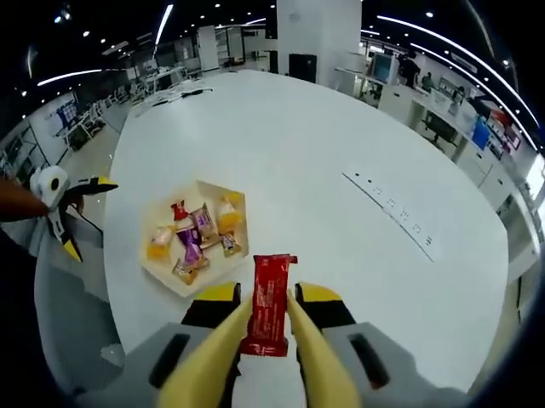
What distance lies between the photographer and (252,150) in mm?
448

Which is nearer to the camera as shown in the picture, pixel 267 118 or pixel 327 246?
pixel 327 246

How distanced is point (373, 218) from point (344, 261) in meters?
0.115

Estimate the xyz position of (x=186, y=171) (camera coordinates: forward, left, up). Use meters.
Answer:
(0.408, 0.210, 0.087)

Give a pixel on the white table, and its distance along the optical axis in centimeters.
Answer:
(341, 170), 39.6 centimeters

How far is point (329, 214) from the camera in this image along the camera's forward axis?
0.320 meters

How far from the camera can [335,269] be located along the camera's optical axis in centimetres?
25.4

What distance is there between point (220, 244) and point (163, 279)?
112 millimetres

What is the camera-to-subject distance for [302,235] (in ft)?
0.965

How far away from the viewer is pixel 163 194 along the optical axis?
14.29 inches

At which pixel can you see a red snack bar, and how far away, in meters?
(269, 302), 0.117 meters

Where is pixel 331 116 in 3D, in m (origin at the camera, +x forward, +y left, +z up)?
(0.596, -0.235, 0.344)

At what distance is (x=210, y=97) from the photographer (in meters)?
0.806

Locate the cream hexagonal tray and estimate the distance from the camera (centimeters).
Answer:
[208,276], 24.5 centimeters

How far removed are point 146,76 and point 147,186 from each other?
6283mm

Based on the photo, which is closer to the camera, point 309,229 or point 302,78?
point 309,229

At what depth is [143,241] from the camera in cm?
25.5

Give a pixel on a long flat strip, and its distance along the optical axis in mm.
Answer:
(396, 212), 316 mm

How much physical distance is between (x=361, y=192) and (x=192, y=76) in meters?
6.274

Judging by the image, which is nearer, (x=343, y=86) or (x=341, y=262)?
(x=341, y=262)

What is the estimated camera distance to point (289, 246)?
11.10 inches
